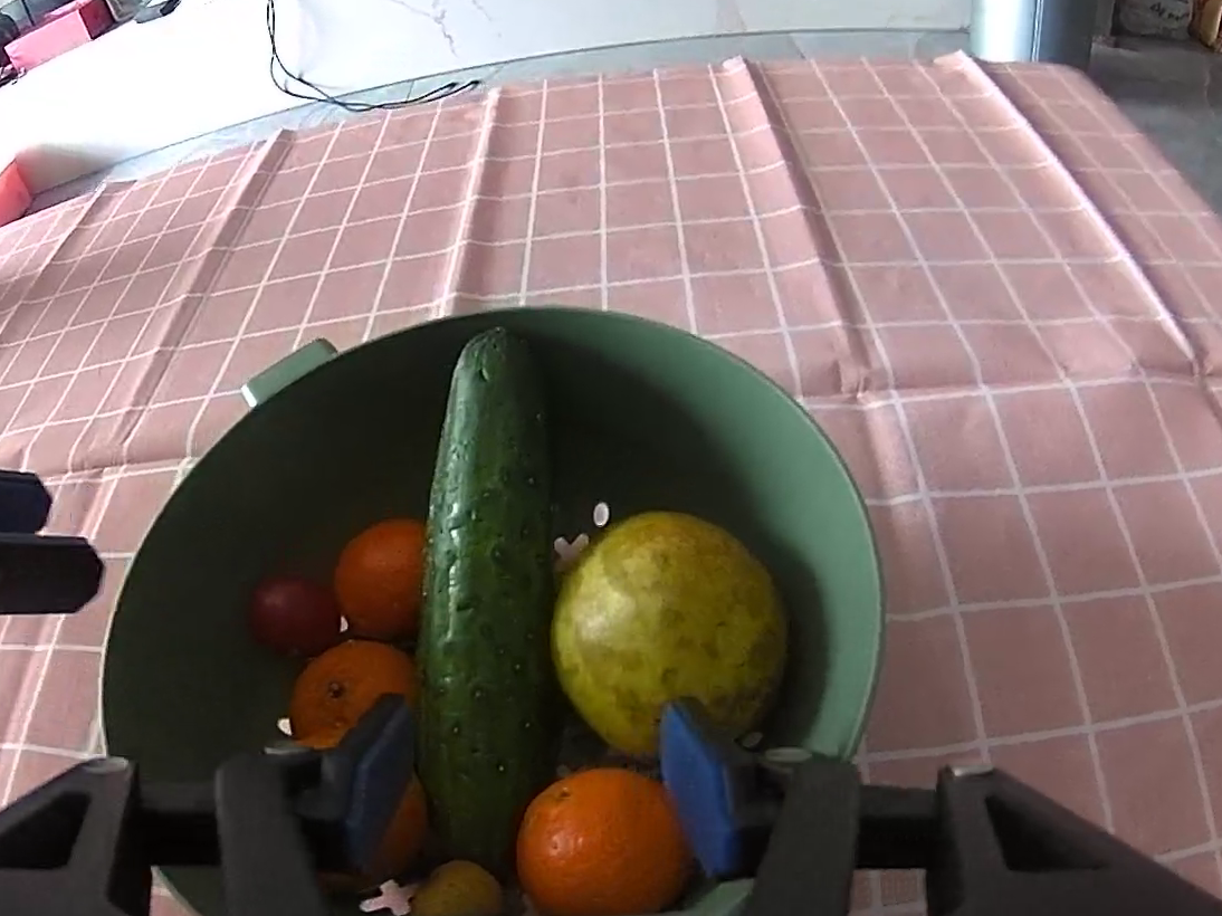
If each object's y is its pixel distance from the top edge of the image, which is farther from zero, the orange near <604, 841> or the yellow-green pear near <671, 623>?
the orange

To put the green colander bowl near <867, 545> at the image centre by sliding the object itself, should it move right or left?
left

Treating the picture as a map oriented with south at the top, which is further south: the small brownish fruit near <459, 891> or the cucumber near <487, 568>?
the cucumber

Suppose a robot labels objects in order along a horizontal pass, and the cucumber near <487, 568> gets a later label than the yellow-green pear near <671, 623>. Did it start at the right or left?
right

